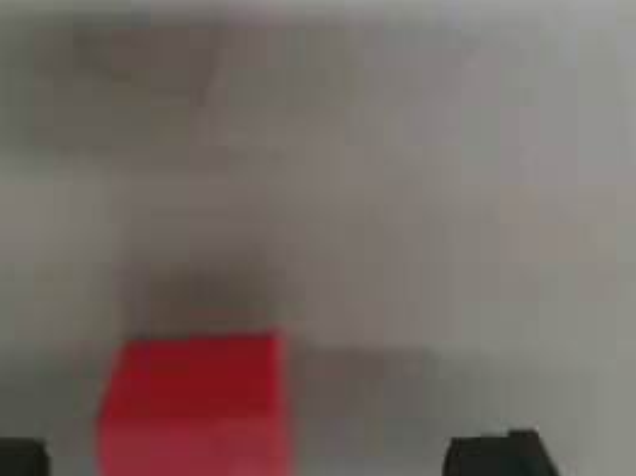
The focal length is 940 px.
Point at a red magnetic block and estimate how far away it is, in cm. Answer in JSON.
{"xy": [190, 423], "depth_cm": 17.3}
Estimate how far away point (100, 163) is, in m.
0.19
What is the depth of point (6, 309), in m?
0.20
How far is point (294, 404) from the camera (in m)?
0.21
